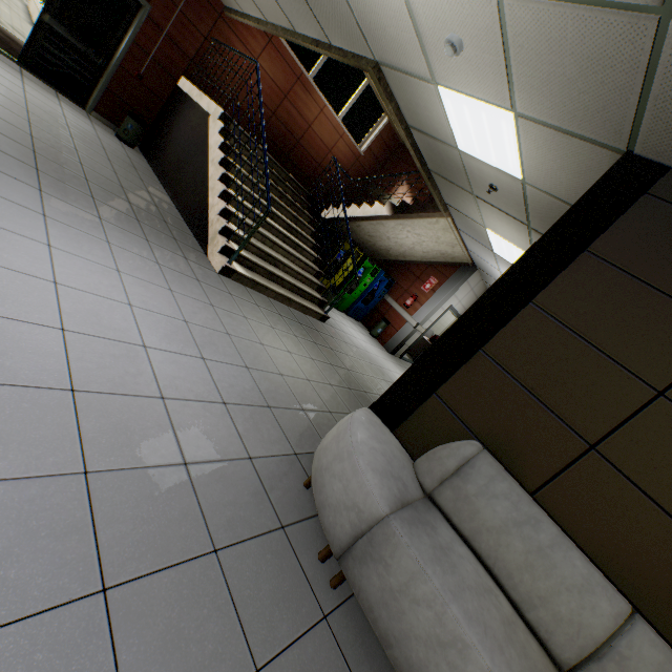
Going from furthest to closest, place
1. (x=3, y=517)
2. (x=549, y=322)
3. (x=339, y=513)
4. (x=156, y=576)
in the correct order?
1. (x=549, y=322)
2. (x=339, y=513)
3. (x=156, y=576)
4. (x=3, y=517)

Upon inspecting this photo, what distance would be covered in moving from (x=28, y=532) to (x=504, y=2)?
372 cm

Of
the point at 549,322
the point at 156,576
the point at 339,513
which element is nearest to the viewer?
the point at 156,576

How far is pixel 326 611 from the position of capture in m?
1.82

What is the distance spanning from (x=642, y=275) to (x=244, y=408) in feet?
9.75

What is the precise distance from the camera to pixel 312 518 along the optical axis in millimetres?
2301

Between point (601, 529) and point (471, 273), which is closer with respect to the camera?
point (601, 529)

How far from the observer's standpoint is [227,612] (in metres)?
1.48

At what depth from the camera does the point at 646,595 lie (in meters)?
1.87

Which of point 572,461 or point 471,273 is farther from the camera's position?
point 471,273

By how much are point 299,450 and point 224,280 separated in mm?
2849

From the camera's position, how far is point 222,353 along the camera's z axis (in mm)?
3145

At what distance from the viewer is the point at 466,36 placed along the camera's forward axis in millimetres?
2625

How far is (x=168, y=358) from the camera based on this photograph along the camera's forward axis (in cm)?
254

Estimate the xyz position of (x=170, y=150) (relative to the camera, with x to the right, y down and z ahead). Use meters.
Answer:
(-3.31, -3.71, 6.73)

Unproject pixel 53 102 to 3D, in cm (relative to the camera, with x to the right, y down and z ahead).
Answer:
(-465, -384, 552)

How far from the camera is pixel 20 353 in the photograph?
1.73m

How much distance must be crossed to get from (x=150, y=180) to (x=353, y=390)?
17.1 ft

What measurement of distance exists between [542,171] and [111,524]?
14.1ft

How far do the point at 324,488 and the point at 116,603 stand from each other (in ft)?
3.88

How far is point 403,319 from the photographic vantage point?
9.63 meters

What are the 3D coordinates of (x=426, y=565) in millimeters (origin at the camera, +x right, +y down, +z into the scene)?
(465, 1174, 1719)

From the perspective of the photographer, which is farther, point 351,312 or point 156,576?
point 351,312
